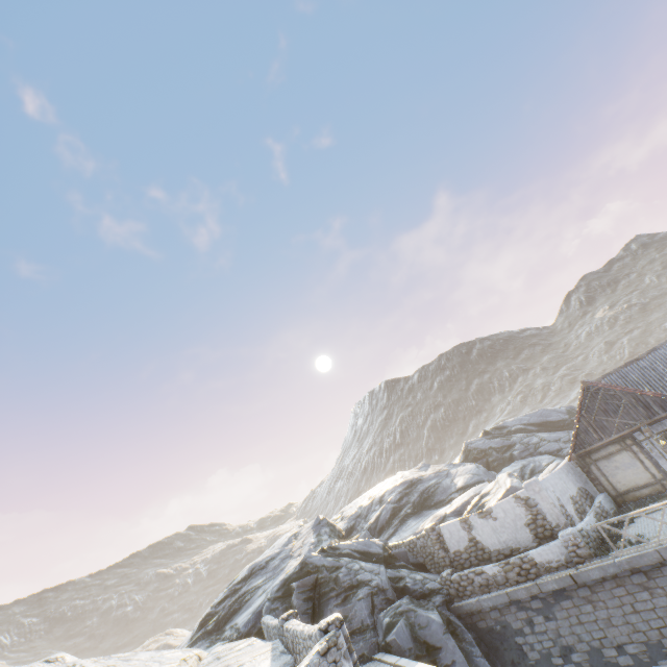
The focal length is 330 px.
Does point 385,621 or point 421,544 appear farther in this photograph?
point 421,544

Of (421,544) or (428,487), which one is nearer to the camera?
(421,544)

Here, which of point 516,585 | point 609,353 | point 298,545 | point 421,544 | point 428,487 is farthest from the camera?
point 609,353

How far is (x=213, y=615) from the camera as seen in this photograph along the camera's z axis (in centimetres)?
2361

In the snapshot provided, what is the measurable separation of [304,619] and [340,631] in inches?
402

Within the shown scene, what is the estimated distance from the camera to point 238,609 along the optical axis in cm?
2248

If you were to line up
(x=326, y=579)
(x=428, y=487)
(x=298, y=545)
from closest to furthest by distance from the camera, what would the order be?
(x=326, y=579) < (x=298, y=545) < (x=428, y=487)

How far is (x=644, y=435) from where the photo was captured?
16.6m

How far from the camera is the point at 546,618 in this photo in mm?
13578

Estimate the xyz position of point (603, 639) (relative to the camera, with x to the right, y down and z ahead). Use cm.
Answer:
(997, 1128, 1230)

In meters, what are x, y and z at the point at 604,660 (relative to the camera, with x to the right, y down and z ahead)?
(9.89, 11.90, 12.15)

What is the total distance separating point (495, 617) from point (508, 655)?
4.11 feet

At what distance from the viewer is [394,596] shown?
16.4 m

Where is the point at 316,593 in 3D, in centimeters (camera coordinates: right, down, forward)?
(-90, 1356, 1739)

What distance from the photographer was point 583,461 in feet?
59.3

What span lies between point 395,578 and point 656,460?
14.2 m

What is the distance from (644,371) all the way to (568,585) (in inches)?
608

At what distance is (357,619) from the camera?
15.7 m

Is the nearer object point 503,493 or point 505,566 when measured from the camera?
point 505,566

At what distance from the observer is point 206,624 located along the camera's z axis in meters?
23.4

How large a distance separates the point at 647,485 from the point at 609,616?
23.8 ft

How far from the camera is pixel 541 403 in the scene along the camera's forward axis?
75875mm

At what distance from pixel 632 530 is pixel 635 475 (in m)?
3.82
